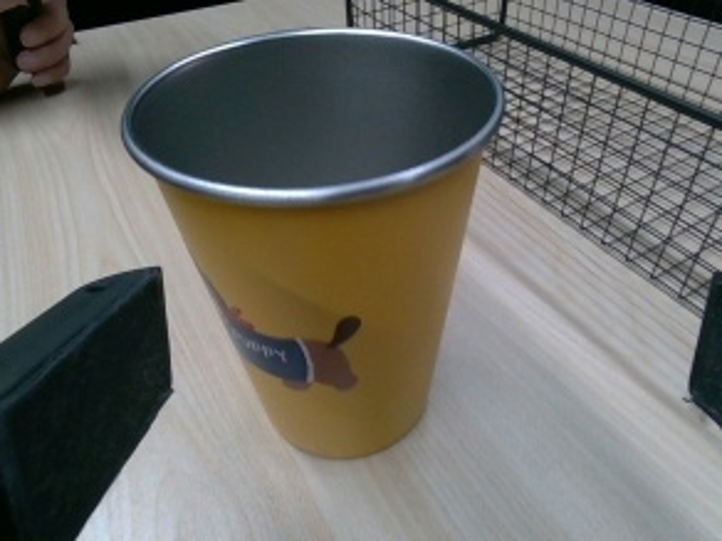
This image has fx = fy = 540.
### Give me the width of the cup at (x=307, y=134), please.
6.9 cm wide.

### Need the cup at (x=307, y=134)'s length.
Approximately 9.9 cm.

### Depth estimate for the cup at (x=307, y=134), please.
Around 16.9 cm.

